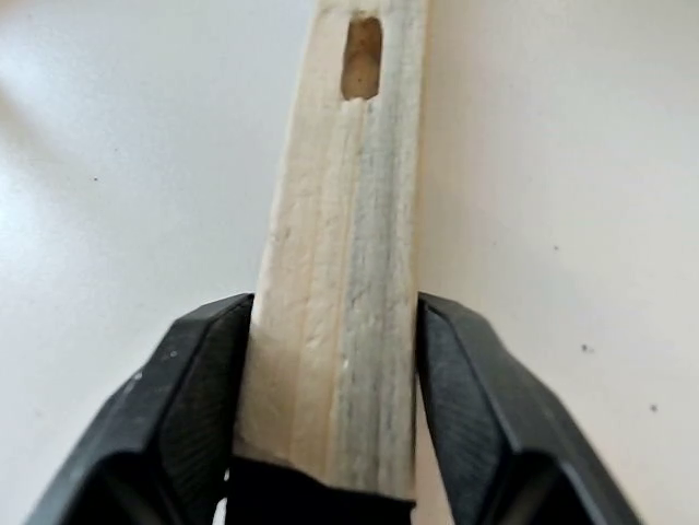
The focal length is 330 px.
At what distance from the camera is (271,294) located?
0.267 feet

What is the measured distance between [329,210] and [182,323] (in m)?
0.04

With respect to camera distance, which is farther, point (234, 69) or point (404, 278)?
point (234, 69)

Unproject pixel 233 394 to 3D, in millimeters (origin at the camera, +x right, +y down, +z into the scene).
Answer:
(-24, 25, 74)

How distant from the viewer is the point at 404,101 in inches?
3.62

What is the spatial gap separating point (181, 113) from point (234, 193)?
1.54 inches

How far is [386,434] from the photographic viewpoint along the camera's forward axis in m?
0.07

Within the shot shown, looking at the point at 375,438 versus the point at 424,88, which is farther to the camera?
the point at 424,88

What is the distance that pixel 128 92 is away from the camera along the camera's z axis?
0.12 meters

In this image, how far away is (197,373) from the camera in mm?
61

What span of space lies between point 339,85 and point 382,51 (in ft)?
0.05

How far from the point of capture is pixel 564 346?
0.295 feet

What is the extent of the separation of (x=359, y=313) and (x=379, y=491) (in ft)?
0.12

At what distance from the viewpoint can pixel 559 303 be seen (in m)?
0.09

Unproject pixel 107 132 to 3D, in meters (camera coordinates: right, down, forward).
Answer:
(-0.082, -0.052, 0.116)

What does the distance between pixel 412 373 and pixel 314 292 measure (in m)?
0.03

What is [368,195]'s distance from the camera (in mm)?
87

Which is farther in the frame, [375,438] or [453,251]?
[453,251]

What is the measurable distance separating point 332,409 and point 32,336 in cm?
9.0

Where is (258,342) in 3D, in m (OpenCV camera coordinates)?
(-0.020, 0.014, 0.078)

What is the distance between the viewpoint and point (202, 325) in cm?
6.7
